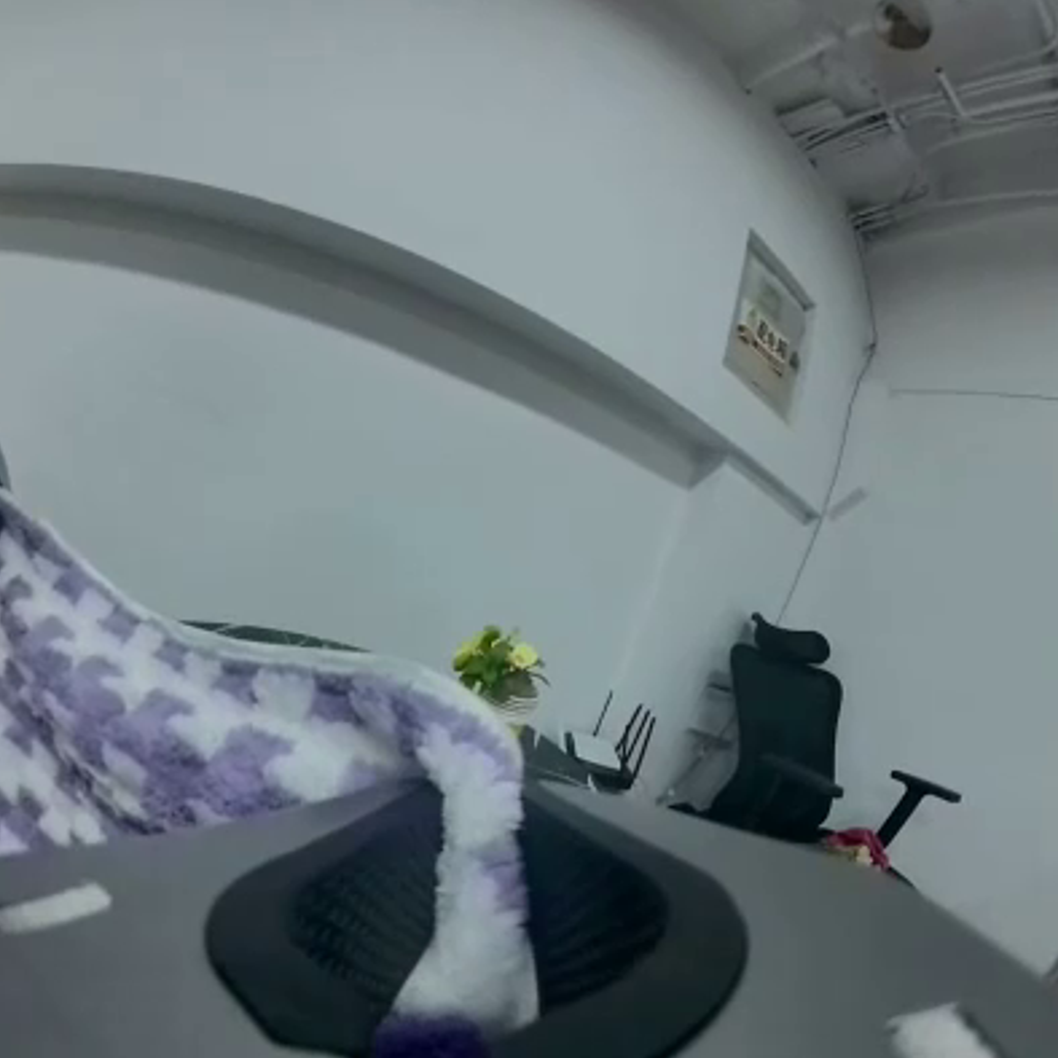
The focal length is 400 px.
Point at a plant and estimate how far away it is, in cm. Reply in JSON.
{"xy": [498, 667], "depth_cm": 46.3}
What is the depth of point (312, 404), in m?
0.80
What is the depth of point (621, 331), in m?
0.86
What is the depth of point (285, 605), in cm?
88.7
